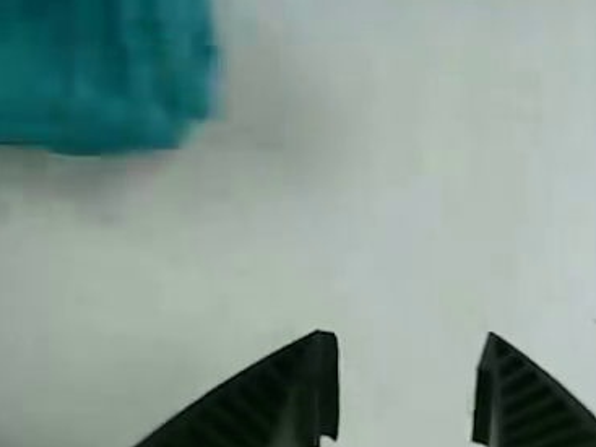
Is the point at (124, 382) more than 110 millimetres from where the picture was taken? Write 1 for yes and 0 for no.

1

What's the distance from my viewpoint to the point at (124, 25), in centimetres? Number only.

15.7

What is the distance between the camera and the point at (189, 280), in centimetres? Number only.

18.2

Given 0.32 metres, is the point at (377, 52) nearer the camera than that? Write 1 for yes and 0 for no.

1

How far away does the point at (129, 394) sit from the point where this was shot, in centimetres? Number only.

19.3

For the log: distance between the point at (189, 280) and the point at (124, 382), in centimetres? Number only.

3.4

